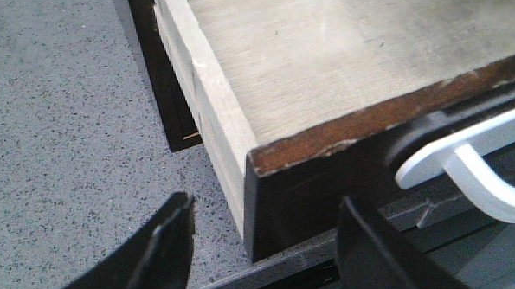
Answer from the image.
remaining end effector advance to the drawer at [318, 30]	0.16 m.
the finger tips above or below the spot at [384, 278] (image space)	Above.
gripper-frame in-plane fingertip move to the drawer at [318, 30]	0.03 m to the right; 0.02 m up.
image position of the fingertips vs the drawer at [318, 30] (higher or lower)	Lower.
